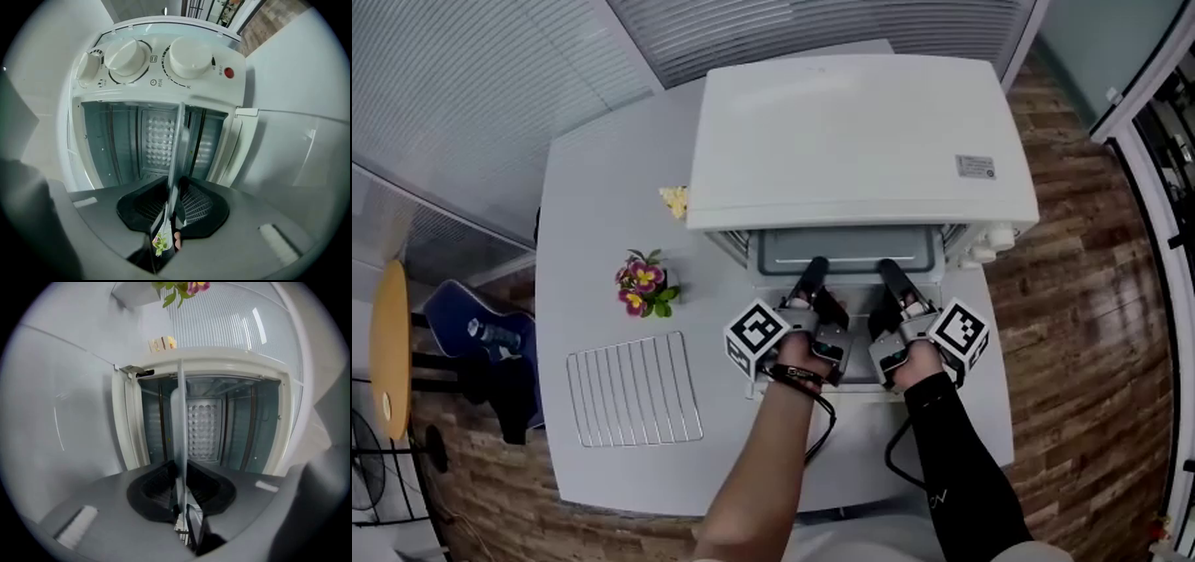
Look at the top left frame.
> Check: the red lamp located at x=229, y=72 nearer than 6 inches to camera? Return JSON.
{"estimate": true}
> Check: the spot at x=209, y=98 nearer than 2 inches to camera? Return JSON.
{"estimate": false}
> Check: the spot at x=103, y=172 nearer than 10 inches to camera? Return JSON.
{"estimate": true}
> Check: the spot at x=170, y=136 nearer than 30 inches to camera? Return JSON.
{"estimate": true}
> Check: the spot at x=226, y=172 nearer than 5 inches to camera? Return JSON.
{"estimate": true}
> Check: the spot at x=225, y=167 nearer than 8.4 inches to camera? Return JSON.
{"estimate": true}
